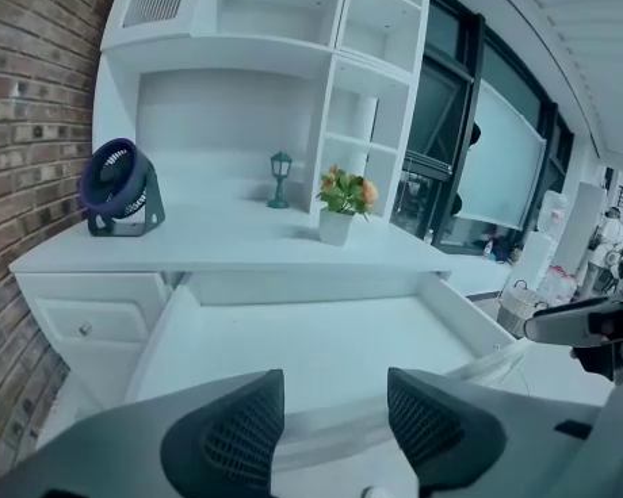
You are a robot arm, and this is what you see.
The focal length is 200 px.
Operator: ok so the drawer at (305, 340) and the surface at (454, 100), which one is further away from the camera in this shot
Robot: the surface at (454, 100)
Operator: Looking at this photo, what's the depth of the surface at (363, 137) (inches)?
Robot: 34.1 inches
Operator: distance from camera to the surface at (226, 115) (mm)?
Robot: 745 millimetres
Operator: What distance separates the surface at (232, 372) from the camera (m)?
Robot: 0.259 metres
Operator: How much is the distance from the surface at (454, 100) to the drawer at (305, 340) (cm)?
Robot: 195.2 centimetres
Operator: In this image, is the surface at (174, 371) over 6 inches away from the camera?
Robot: yes
